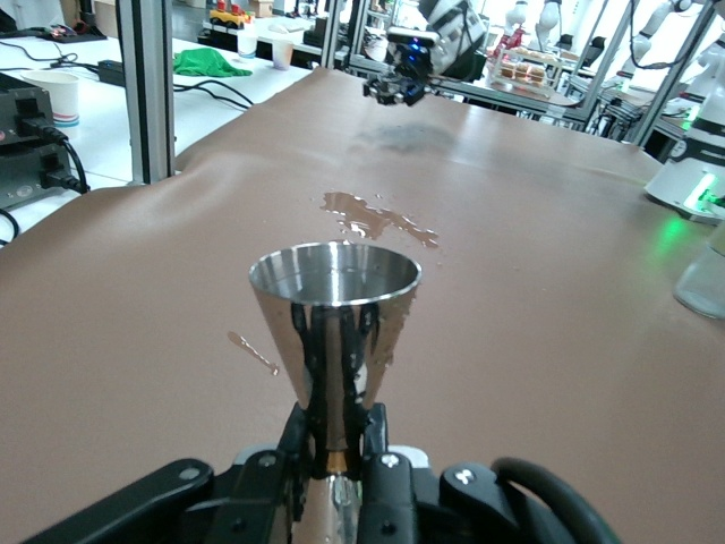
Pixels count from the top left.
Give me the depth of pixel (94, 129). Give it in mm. 726 mm
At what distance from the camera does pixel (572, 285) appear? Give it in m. 0.591 m
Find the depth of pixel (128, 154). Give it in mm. 675 mm
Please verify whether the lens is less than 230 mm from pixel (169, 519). yep
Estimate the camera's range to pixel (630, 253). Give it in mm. 730 mm
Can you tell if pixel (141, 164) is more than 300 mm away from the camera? yep
